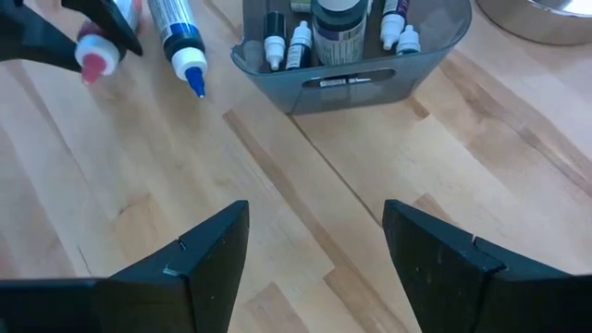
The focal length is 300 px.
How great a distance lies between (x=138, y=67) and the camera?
0.940 feet

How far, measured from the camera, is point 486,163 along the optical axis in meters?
0.222

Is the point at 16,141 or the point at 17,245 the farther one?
the point at 16,141

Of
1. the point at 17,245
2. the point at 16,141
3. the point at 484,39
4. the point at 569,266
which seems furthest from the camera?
the point at 16,141

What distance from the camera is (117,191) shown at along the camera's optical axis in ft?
0.858

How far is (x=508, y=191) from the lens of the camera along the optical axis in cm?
21.6

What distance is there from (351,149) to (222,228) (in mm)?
174

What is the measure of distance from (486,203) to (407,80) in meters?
0.107

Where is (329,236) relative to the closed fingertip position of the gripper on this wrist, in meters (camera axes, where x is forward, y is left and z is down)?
(0.118, -0.016, 0.034)

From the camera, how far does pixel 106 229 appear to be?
10.05 inches

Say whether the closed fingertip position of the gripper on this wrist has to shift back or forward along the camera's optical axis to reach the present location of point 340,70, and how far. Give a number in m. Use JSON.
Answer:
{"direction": "forward", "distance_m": 0.067}

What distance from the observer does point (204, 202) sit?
0.814 feet

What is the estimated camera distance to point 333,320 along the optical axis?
21.4 centimetres

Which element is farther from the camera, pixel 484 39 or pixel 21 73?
pixel 21 73

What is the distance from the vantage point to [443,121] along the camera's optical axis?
233 millimetres

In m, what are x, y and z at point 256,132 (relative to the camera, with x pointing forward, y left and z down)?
(0.254, 0.032, -0.029)

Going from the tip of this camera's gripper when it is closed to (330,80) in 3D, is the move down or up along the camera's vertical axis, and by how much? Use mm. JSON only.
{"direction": "up", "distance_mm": 73}

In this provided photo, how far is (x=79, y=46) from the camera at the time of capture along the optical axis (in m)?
0.226

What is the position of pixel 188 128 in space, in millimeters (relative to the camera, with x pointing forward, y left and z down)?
(265, 94, -34)

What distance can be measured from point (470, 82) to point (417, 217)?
0.194m

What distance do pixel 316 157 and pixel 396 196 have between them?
6.8cm

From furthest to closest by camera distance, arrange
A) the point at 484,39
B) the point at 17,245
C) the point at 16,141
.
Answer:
the point at 16,141 → the point at 17,245 → the point at 484,39

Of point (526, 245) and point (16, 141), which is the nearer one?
point (526, 245)

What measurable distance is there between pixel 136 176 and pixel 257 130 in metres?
0.114

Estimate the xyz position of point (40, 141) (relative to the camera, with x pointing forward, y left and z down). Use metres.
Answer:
(0.285, 0.244, -0.025)

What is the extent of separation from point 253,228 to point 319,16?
157mm

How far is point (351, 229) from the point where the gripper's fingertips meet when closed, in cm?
12.5
